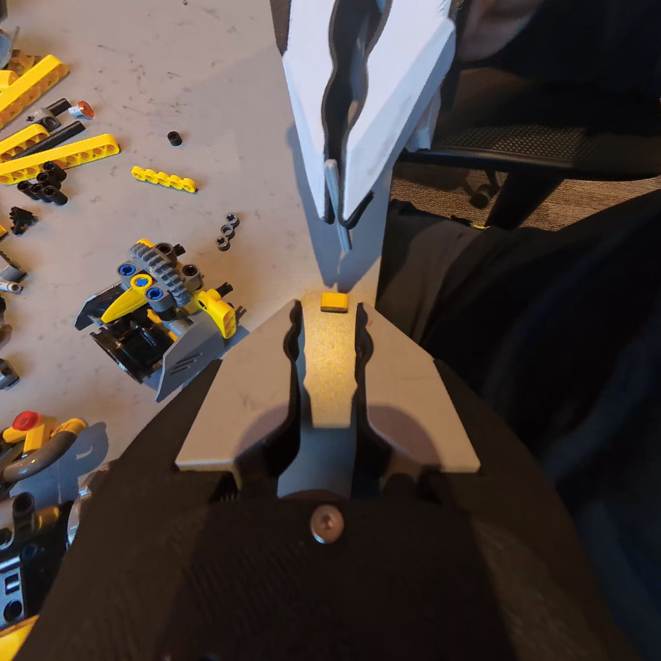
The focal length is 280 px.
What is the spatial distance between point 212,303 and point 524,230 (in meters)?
0.286

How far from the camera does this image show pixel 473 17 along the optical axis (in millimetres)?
131

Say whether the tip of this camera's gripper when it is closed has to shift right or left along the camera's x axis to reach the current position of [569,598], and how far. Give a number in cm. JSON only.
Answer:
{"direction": "right", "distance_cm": 3.9}

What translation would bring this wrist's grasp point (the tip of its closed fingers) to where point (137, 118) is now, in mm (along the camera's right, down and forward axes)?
(-128, -125, 32)

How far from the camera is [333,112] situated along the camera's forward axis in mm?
105

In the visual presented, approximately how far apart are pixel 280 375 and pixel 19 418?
118mm

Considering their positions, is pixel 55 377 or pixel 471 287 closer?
pixel 55 377

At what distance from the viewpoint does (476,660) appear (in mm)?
37

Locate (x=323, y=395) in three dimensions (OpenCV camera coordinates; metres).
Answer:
(-0.004, 0.034, 0.145)

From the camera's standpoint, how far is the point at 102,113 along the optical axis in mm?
185

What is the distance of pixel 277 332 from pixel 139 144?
175mm

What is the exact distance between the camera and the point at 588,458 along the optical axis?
0.352 ft

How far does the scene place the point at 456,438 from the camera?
6.9 cm

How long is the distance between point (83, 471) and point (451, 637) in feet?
0.559

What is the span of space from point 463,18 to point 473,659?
15.0 centimetres

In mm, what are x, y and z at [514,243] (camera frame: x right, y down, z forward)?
(165, -78, 249)

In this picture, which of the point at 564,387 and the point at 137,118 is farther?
the point at 137,118

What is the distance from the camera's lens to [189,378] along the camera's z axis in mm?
133

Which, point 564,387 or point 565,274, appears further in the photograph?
point 565,274

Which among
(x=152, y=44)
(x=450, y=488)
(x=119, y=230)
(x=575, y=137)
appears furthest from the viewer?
(x=575, y=137)

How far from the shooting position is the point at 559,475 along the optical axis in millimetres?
113

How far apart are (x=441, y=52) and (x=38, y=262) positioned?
0.726 feet

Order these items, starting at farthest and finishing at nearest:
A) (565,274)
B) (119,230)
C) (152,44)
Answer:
(152,44), (119,230), (565,274)

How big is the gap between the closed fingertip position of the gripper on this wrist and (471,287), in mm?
132

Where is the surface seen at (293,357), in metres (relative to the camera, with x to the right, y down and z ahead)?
(-0.015, 0.011, 0.109)

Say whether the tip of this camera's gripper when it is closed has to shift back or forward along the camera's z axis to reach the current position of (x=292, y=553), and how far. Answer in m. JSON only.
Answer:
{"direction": "back", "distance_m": 0.106}

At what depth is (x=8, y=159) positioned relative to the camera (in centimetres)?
17.2
